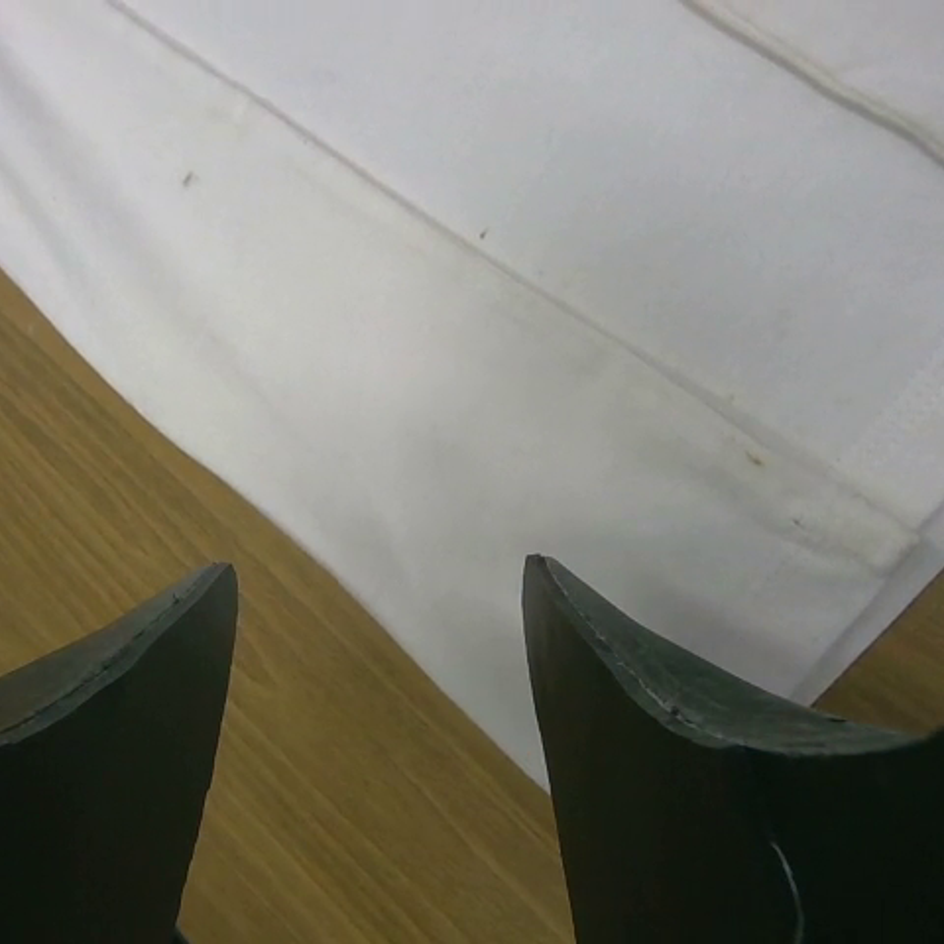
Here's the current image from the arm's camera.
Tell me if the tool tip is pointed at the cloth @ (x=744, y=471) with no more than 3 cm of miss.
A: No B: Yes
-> A
